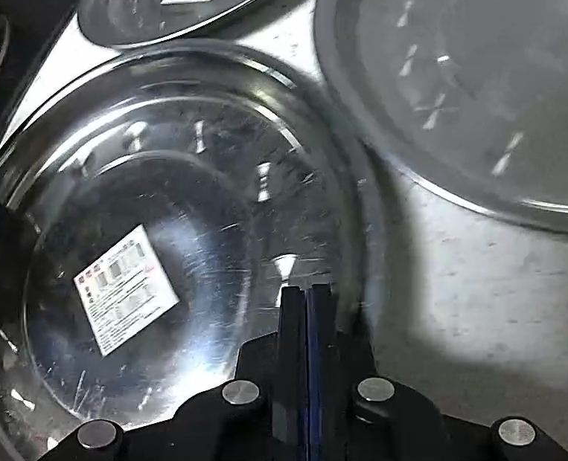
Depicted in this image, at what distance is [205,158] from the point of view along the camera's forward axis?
16.7cm

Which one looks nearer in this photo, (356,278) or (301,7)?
(356,278)

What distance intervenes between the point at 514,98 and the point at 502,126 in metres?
0.012

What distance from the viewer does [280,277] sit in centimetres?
13.9

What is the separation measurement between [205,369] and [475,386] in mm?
78

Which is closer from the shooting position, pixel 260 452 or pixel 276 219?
pixel 260 452

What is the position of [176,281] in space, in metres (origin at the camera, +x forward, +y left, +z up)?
(0.152, 0.036, -0.018)

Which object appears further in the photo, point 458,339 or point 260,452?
point 458,339

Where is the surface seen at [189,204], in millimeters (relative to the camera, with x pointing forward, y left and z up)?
(162, 34, 9)

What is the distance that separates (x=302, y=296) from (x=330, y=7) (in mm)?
118

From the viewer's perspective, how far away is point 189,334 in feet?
0.467

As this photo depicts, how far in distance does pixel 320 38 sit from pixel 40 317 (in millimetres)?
158

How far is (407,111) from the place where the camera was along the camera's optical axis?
14.3cm

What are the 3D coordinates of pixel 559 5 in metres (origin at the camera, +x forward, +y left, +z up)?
(0.135, -0.105, 0.083)

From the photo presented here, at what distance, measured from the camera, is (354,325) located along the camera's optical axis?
11.7 cm

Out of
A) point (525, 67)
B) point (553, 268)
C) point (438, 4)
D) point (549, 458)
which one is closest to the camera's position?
point (549, 458)

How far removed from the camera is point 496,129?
129mm

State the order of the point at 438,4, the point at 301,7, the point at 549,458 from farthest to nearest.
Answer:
the point at 301,7 → the point at 438,4 → the point at 549,458

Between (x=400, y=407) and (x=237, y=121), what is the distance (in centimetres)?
12.0

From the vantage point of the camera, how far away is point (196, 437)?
7.1cm

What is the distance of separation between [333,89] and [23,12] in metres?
0.295

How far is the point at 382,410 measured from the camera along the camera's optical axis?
77mm

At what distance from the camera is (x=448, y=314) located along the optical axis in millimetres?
116
